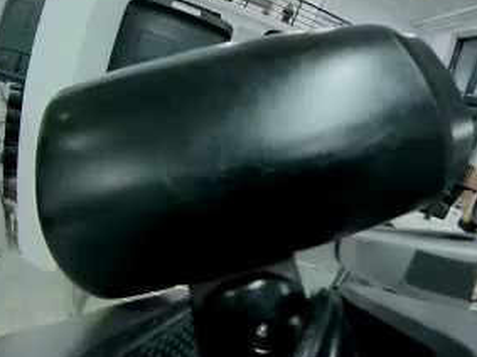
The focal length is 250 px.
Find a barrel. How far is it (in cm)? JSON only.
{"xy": [241, 154], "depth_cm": 7.6}
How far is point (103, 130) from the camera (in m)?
0.072
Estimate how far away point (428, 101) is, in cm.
8.2
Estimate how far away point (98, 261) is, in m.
0.074
